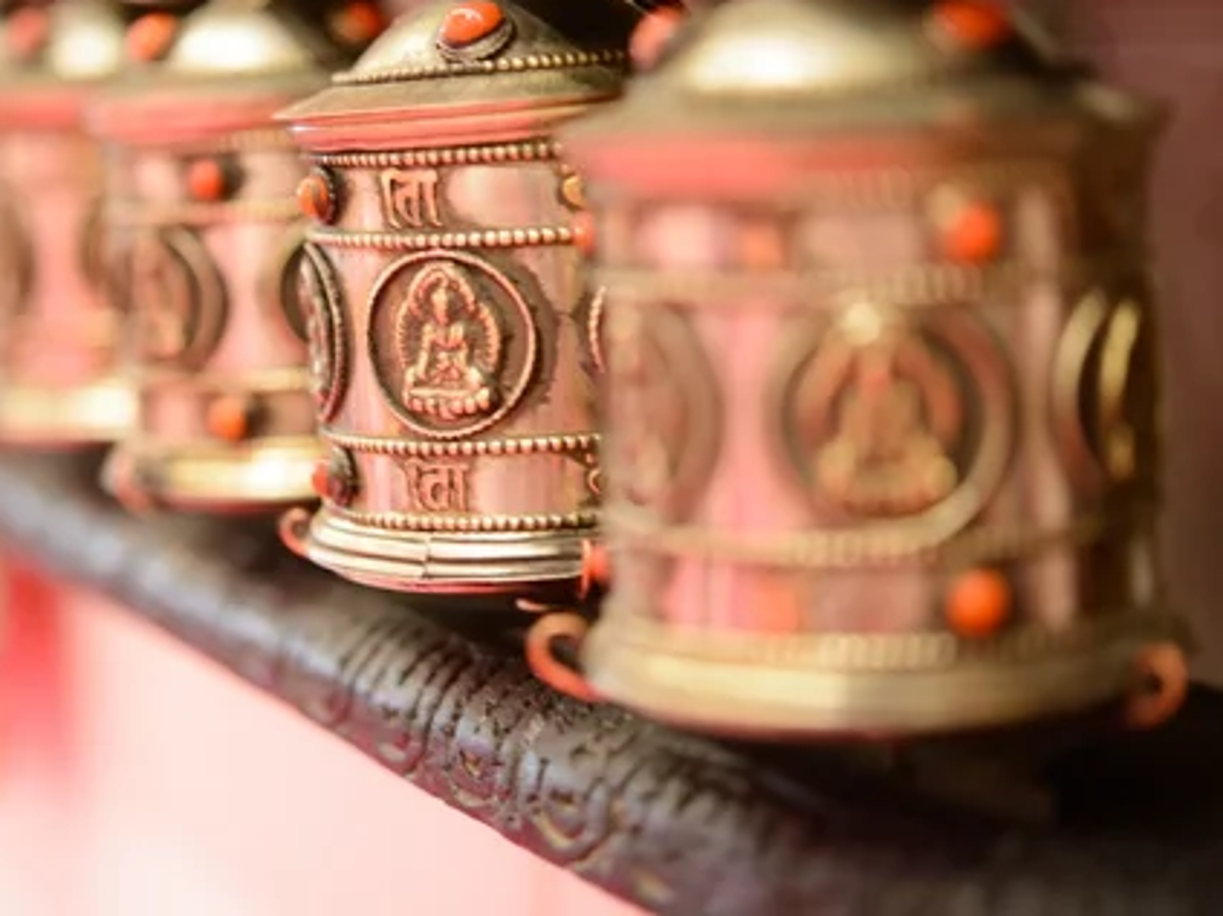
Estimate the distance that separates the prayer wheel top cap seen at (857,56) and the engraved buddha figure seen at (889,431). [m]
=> 0.048 metres
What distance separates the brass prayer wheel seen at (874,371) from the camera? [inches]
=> 16.6 inches
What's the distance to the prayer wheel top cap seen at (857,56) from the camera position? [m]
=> 0.424 metres
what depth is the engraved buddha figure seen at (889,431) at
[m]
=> 0.423 metres
